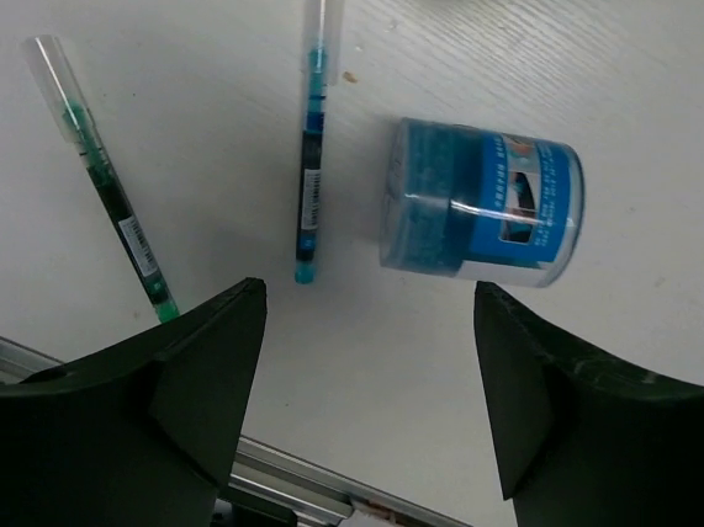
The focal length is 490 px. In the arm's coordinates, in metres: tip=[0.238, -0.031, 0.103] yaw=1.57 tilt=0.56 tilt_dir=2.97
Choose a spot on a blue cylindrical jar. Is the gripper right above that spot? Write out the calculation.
Blue cylindrical jar: at (483, 206)
Spot straight below the gripper: (355, 208)
Gap right in the image ~ 0.044 m
Gap up in the image ~ 0.018 m
Image right, in the arm's axes = (cos(yaw), sin(yaw)) = (cos(1.57), sin(1.57)) = (0.001, 1.000)
Image up, in the arm's axes = (-sin(yaw), cos(yaw)) = (-1.000, 0.001)
Move = gap right * image right + gap up * image up = 0.044 * (0.001, 1.000) + 0.018 * (-1.000, 0.001) = (-0.018, 0.044) m
New position = tip + move = (0.238, -0.031) + (-0.018, 0.044) = (0.220, 0.013) m
Distance to move = sqrt((-0.018)**2 + 0.044**2) = 0.048 m
Lined up (within 0.02 m)? 0.048 >= 0.02, so no
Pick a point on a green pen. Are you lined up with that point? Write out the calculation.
Green pen: at (51, 68)
Spot straight below the gripper: (355, 208)
Gap right in the image ~ -0.130 m
Gap up in the image ~ 0.066 m
Image right, in the arm's axes = (cos(yaw), sin(yaw)) = (cos(1.57), sin(1.57)) = (0.001, 1.000)
Image up, in the arm's axes = (-sin(yaw), cos(yaw)) = (-1.000, 0.001)
Move = gap right * image right + gap up * image up = -0.130 * (0.001, 1.000) + 0.066 * (-1.000, 0.001) = (-0.066, -0.130) m
New position = tip + move = (0.238, -0.031) + (-0.066, -0.130) = (0.172, -0.161) m
Distance to move = sqrt((-0.066)**2 + (-0.130)**2) = 0.146 m
Lined up (within 0.02 m)? 0.146 >= 0.02, so no
